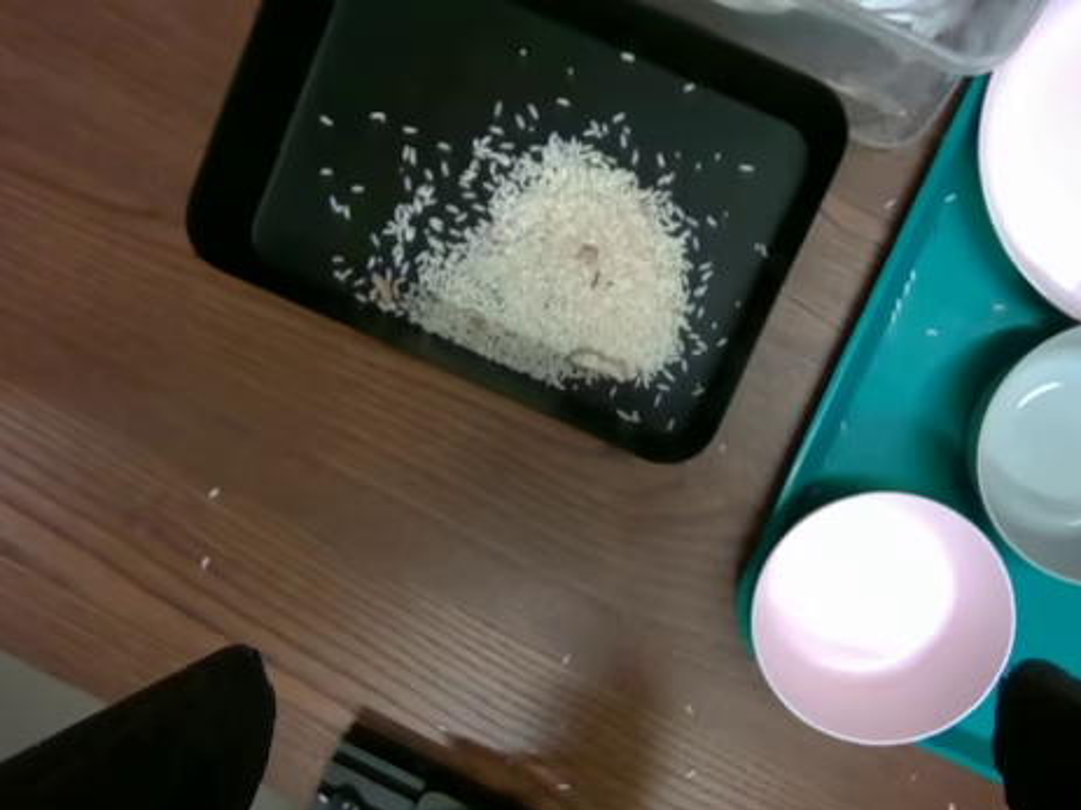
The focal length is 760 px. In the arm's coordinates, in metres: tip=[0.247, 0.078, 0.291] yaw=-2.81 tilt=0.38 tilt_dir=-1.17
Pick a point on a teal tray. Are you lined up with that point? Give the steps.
Teal tray: at (958, 316)
Spot straight below the gripper: (652, 444)
Gap right in the picture ≈ 0.151 m
Gap up in the picture ≈ 0.067 m
Picture right, in the arm's axes = (cos(yaw), sin(yaw)) = (cos(-2.81), sin(-2.81)) = (-0.946, -0.326)
Picture up, in the arm's axes = (-sin(yaw), cos(yaw)) = (0.326, -0.946)
Move = gap right · picture right + gap up · picture up = 0.151 · (-0.946, -0.326) + 0.067 · (0.326, -0.946) = (-0.121, -0.113) m
Target = tip + move = (0.247, 0.078) + (-0.121, -0.113) = (0.126, -0.035) m
Distance to move = √((-0.121)² + (-0.113)²) = 0.166 m
Lined up (within 0.02 m)? 0.166 ≥ 0.02, so no
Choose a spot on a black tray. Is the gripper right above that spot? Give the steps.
Black tray: at (346, 59)
Spot straight below the gripper: (652, 444)
Gap right in the picture ≈ -0.154 m
Gap up in the picture ≈ 0.191 m
Picture right, in the arm's axes = (cos(yaw), sin(yaw)) = (cos(-2.81), sin(-2.81)) = (-0.946, -0.326)
Picture up, in the arm's axes = (-sin(yaw), cos(yaw)) = (0.326, -0.946)
Move = gap right · picture right + gap up · picture up = -0.154 · (-0.946, -0.326) + 0.191 · (0.326, -0.946) = (0.208, -0.130) m
Target = tip + move = (0.247, 0.078) + (0.208, -0.130) = (0.455, -0.052) m
Distance to move = √(0.208² + (-0.130)²) = 0.245 m
Lined up (within 0.02 m)? 0.245 ≥ 0.02, so no
